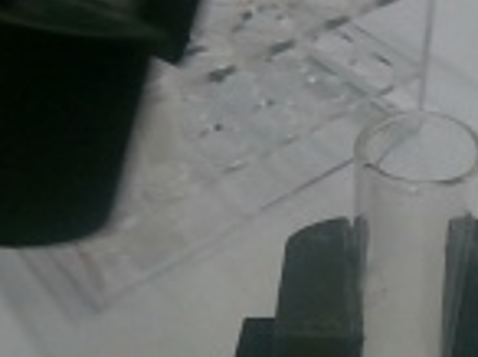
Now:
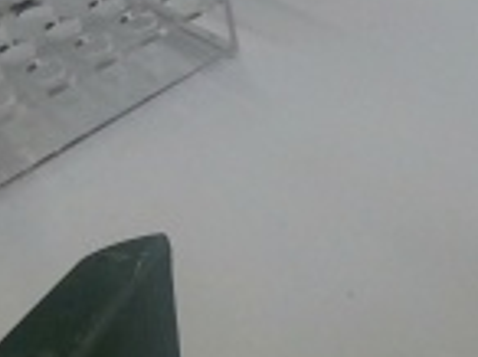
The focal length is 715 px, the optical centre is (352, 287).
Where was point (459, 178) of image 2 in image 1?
out of view
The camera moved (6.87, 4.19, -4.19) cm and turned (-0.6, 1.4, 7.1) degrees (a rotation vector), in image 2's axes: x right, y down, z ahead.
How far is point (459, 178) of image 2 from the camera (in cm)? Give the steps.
Match in image 1: out of view, so can't triangulate
Depth by eye ≈ 28.3 cm
